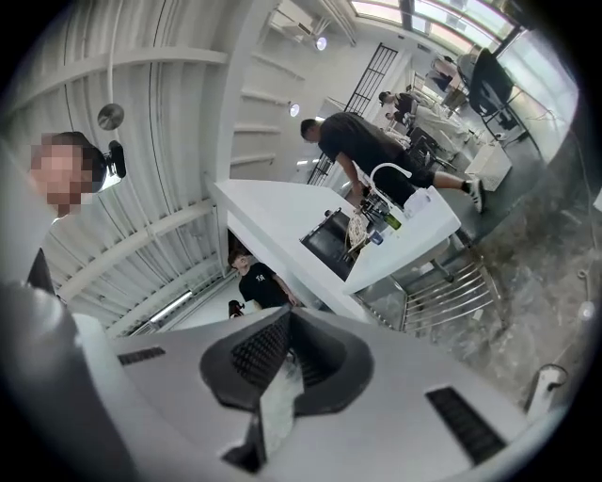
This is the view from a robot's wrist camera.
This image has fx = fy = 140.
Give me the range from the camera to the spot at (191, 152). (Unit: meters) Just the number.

1.32

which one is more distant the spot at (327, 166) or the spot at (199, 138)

spot at (327, 166)

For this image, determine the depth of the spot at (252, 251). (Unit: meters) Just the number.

2.40

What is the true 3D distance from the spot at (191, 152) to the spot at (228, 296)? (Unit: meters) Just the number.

4.00

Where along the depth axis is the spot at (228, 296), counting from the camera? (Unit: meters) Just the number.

4.06

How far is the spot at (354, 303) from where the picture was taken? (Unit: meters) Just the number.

1.36

